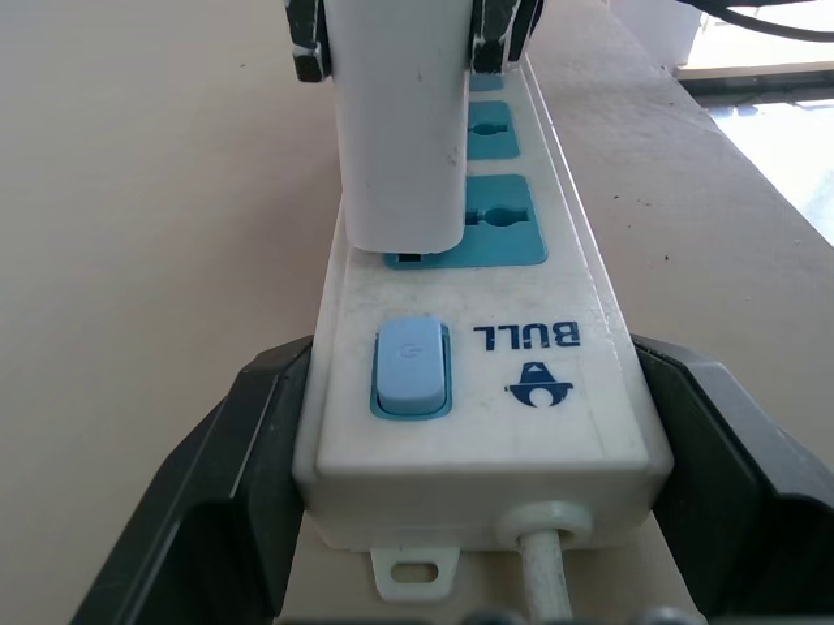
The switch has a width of 1 centimeter.
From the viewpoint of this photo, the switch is 9 centimeters away.
